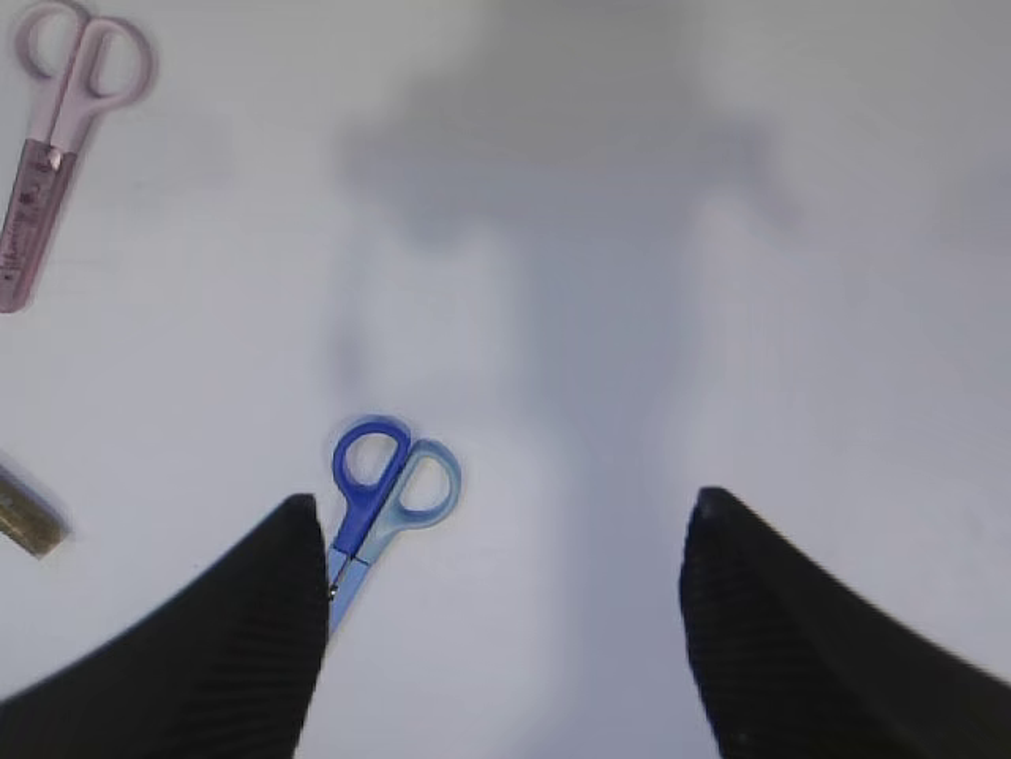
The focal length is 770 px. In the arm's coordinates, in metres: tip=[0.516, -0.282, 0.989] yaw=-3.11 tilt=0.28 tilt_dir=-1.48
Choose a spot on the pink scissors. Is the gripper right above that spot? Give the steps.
Pink scissors: at (56, 144)
Spot straight below the gripper: (500, 342)
Offset right in the picture ~ -0.175 m
Offset up in the picture ~ 0.078 m
Picture right, in the arm's axes = (cos(yaw), sin(yaw)) = (cos(-3.11), sin(-3.11)) = (-1.000, -0.032)
Picture up, in the arm's axes = (-sin(yaw), cos(yaw)) = (0.032, -1.000)
Move = offset right * picture right + offset up * picture up = -0.175 * (-1.000, -0.032) + 0.078 * (0.032, -1.000) = (0.177, -0.072) m
Target = tip + move = (0.516, -0.282) + (0.177, -0.072) = (0.693, -0.354) m
Distance to move = sqrt(0.177**2 + (-0.072)**2) = 0.191 m
Lined up (within 0.02 m)? 0.191 >= 0.02, so no
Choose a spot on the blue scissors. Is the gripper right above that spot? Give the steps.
Blue scissors: at (379, 506)
Spot straight below the gripper: (500, 342)
Offset right in the picture ~ -0.049 m
Offset up in the picture ~ -0.066 m
Picture right, in the arm's axes = (cos(yaw), sin(yaw)) = (cos(-3.11), sin(-3.11)) = (-1.000, -0.032)
Picture up, in the arm's axes = (-sin(yaw), cos(yaw)) = (0.032, -1.000)
Move = offset right * picture right + offset up * picture up = -0.049 * (-1.000, -0.032) + (-0.066) * (0.032, -1.000) = (0.047, 0.068) m
Target = tip + move = (0.516, -0.282) + (0.047, 0.068) = (0.563, -0.214) m
Distance to move = sqrt(0.047**2 + 0.068**2) = 0.083 m
Lined up (within 0.02 m)? 0.083 >= 0.02, so no
